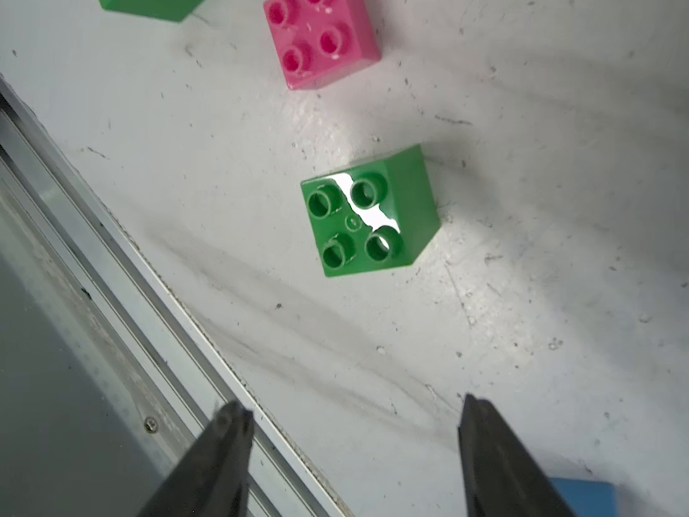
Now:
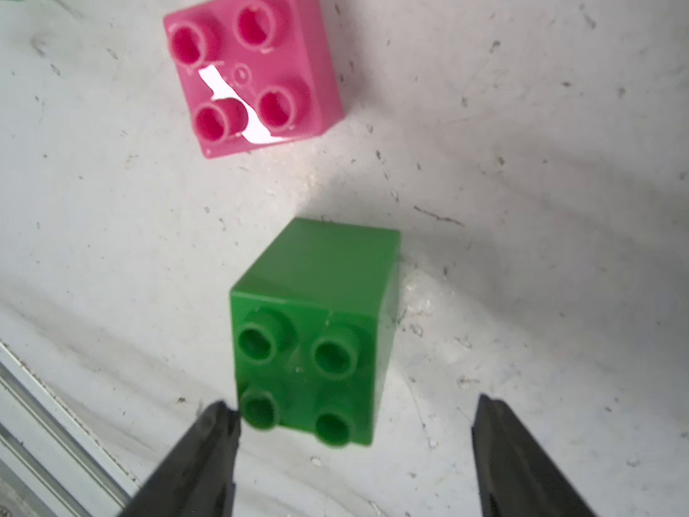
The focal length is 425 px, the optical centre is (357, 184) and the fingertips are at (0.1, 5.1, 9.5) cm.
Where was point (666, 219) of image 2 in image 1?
[625, 91]
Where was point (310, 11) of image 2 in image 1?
out of view
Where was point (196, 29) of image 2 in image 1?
[282, 2]
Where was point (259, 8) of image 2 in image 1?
out of view
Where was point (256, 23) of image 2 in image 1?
out of view
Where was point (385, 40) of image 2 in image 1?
out of view
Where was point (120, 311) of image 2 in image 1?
[236, 235]
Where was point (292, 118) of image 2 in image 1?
[339, 47]
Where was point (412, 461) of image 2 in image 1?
[458, 340]
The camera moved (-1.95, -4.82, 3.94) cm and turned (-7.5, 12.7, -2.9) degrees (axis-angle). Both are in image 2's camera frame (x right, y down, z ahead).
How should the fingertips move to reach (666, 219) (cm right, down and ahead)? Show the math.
In image 1: (625, 91)
Lens distortion: small
Without the rotation = (625, 91) rotated by (7.5, -12.7, 2.9) degrees = (519, 54)
Shift in y = 54 − 219 = -165 px
Pixels from centre = 54 − 184 = -130 px
Depth = (focal length × move down − pixels from centre × move ahead) ÷ shift = (425 × (-4.82) − (-130) × 3.94) ÷ (-165) = (-2048.5 − (-512.2)) ÷ (-165) = -1536.3 ÷ (-165) = 9.3 cm
Right of the camera = (x − centre x) × depth ÷ focal length = (666 − 357) × 9.3 ÷ 425 = 6.8 cm
Down from the camera = (y − centre y) × depth ÷ focal length = (219 − 184) × 9.3 ÷ 425 = 0.8 cm
From the fingertips = (right, down, depth) − fingertips = (6.8, 0.8, 9.3) − (0.1, 5.1, 9.5) = (6.7, -4.3, -0.2) cm
Between the fingers? no
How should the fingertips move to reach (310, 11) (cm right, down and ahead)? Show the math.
In image 1: out of view, so can't triangulate
Depth ≈ 9.5 cm
Right of the camera ≈ -1.0 cm
Down from the camera ≈ -3.6 cm
From the fingertips = (right, down, depth) − fingertips = (-1.0, -3.6, 9.5) − (0.1, 5.1, 9.5) = (-1.1, -8.7, 0.0) cm
Between the fingers? no
